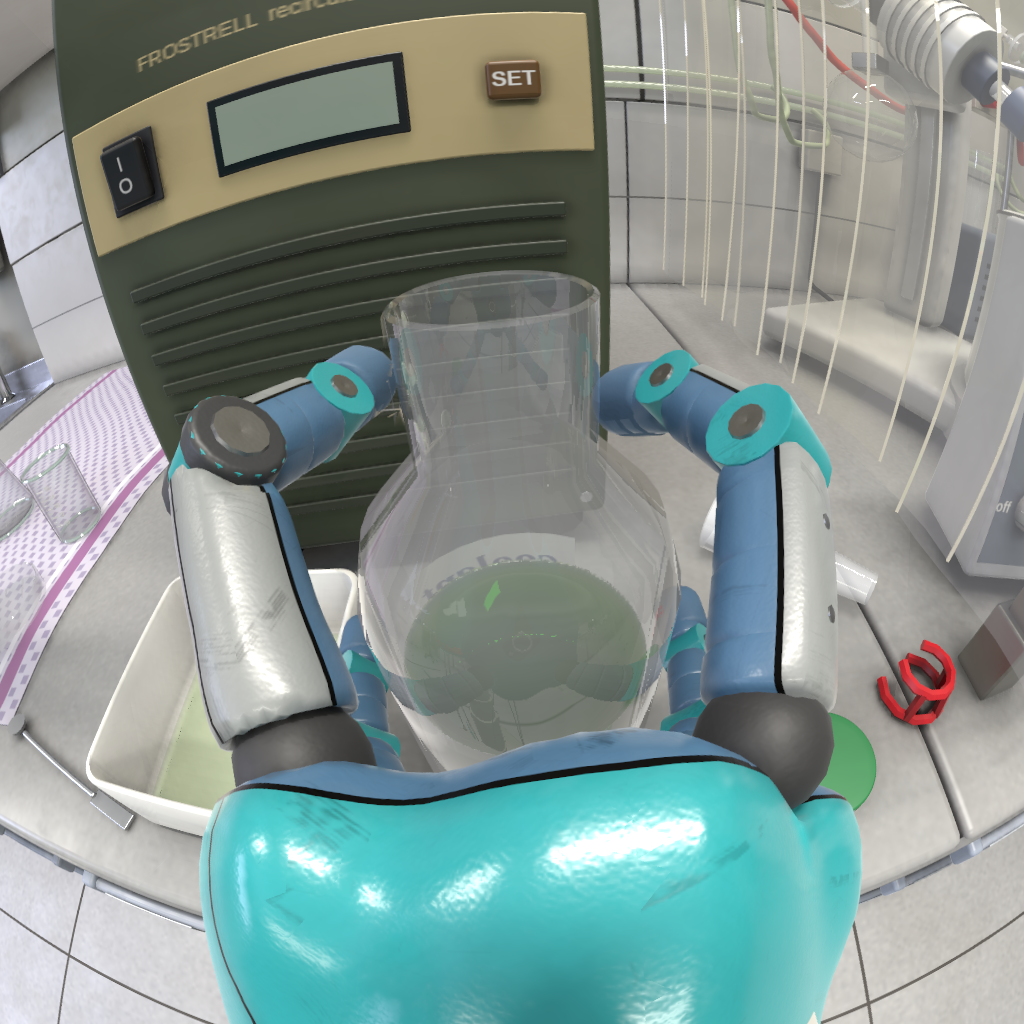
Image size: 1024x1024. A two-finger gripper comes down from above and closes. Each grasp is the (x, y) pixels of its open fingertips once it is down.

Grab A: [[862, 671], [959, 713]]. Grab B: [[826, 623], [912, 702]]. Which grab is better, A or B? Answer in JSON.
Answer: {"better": "A", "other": "finger_hits_object"}

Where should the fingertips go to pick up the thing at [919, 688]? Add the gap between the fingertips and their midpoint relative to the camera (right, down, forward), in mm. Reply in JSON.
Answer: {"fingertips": [[882, 655], [953, 728]], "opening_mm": 55, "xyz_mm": [197, 87, 179]}

